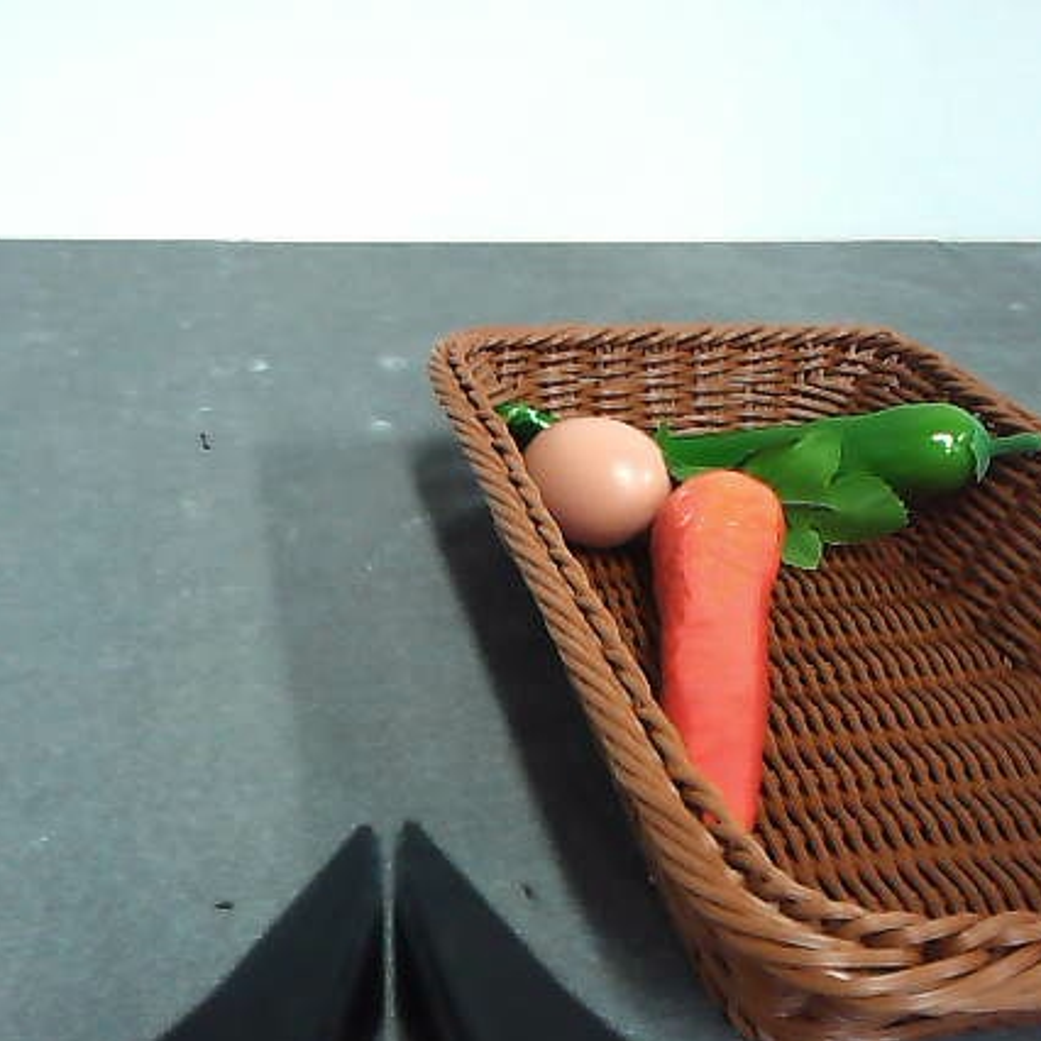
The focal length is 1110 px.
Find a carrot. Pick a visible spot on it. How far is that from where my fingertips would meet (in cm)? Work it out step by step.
Where the fingertips would meet: at (398, 853), depth ≈ 12.3 cm
Carrot: at (722, 524), depth ≈ 32.6 cm
Forward = object depth − fingertip depth = 32.6 − 12.3 = 20.3 cm
Right of the fingertips ≈ 9.7 cm
Down from the fingertips ≈ -4.8 cm
Total distance = √(forward² + right² + down²) = √(20.3² + 9.7² + (-4.8)²) = 23.0 cm
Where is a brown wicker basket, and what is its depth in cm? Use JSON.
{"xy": [944, 873], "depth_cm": 26.6}
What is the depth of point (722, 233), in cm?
75.7
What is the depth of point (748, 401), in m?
0.439
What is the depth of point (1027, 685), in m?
0.334
